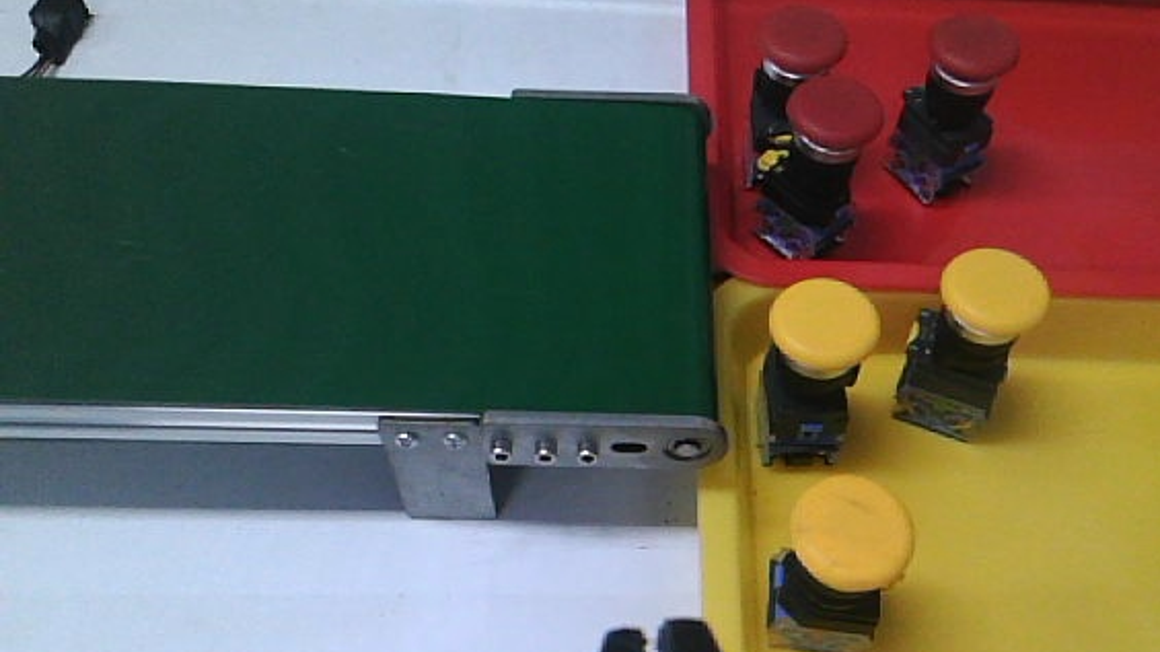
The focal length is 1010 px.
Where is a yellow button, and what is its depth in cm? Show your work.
Location: (852, 533)
Edge pixels: (790, 533), (912, 533)
Apparent span = 912 - 790 = 122 px
Physical span ≈ 3.6 cm
Distance from the camera = focal length × physical span / apparent span = 1010 × 3.6 / 122 = 29.8 cm
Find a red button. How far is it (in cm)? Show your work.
Location: (803, 40)
Edge pixels: (762, 41), (846, 41)
Apparent span = 846 - 762 = 84 px
Physical span ≈ 3.5 cm
Distance from the camera = focal length × physical span / apparent span = 1010 × 3.5 / 84 = 42.1 cm
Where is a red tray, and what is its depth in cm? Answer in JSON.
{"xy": [1148, 169], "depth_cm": 49.5}
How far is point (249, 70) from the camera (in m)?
0.51
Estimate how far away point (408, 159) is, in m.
0.38
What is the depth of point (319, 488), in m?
0.39
